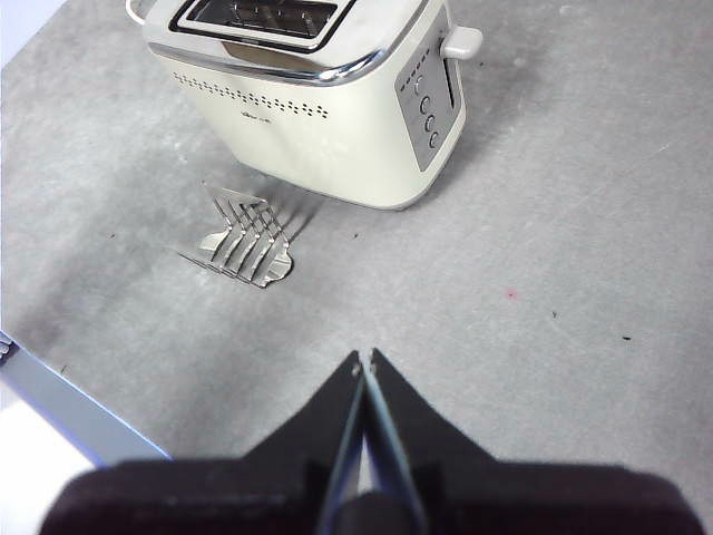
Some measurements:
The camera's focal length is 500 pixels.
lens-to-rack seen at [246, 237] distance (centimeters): 52.6
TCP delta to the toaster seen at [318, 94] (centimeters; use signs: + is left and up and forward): (+3.4, +5.7, +26.9)
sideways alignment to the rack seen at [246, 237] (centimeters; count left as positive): +12.4
